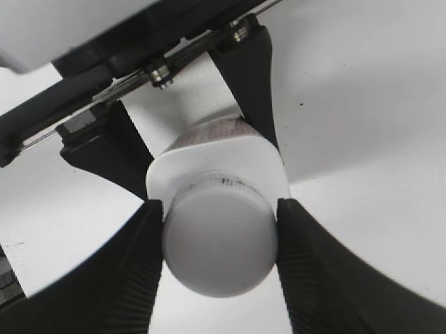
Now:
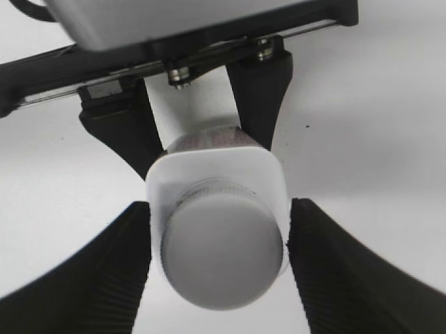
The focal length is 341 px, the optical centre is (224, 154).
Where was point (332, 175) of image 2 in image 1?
[339, 147]
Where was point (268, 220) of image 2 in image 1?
[262, 211]
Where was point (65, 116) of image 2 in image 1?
hidden
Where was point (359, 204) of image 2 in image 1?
[376, 171]
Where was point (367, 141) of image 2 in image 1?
[368, 104]
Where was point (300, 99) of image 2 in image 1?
[289, 78]
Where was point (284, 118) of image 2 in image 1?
[278, 101]
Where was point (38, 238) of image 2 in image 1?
hidden
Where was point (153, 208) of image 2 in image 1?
moved
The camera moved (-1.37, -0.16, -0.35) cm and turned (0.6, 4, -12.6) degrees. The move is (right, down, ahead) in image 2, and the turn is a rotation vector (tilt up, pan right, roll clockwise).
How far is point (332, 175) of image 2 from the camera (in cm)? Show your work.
Match in image 1: (339, 147)
Lens distortion: small
Corrected for the turn = (339, 147) rotated by (-0.6, -4, 12.6) degrees = (312, 173)
Shift in x = 312 - 332 = -20 px
Pixels from centre = 312 - 224 = 88 px
Depth = (focal length * move right - pixels from centre * move ahead) / shift = (341 * (-1.37) - 88 * (-0.35)) / (-20) = (-467.17 - (-30.8)) / (-20) = -436.37 / (-20) = 21.8 cm
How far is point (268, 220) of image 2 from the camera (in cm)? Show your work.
Match in image 1: (262, 211)
Lens distortion: small
Corrected for the turn = (262, 211) rotated by (-0.6, -4, 12.6) degrees = (225, 219)
Shift in x = 225 - 268 = -43 px
Pixels from centre = 225 - 224 = 1 px
Depth = (focal length * move right - pixels from centre * move ahead) / shift = (341 * (-1.37) - 1 * (-0.35)) / (-43) = (-467.17 - (-0.35)) / (-43) = -466.82 / (-43) = 10.9 cm
